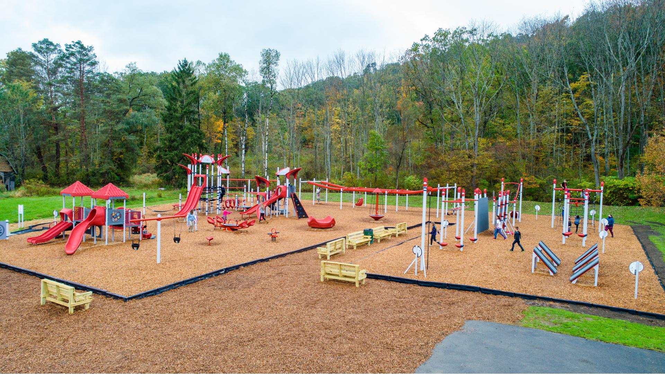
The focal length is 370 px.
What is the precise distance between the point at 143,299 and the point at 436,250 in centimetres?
1033

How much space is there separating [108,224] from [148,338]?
1036cm

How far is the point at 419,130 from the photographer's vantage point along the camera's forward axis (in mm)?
43625

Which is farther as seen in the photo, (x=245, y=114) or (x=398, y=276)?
(x=245, y=114)

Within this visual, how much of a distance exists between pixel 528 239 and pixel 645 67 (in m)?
26.9

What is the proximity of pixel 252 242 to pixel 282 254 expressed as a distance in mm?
3037

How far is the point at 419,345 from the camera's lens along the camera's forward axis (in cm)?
654

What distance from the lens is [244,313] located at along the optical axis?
8.04m

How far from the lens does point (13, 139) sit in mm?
39500

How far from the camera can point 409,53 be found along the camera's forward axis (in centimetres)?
3997

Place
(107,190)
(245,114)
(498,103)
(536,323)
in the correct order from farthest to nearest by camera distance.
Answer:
1. (245,114)
2. (498,103)
3. (107,190)
4. (536,323)

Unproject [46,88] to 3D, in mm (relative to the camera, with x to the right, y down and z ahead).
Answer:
(-33735, -11640, 43844)

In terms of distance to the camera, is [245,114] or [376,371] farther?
[245,114]

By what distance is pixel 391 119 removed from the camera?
47.8 metres

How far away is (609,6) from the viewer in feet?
103

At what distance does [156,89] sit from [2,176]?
1865 cm

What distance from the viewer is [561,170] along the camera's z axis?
115 feet

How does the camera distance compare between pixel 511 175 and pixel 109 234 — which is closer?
pixel 109 234

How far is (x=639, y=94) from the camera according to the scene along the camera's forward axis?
111 ft

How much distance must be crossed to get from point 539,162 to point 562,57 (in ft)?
31.5

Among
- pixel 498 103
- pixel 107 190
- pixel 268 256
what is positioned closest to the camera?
pixel 268 256

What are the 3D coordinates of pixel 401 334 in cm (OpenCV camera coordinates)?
(129, 278, 698)

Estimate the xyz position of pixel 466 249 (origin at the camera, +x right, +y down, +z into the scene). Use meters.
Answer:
(5.38, 2.50, 14.92)
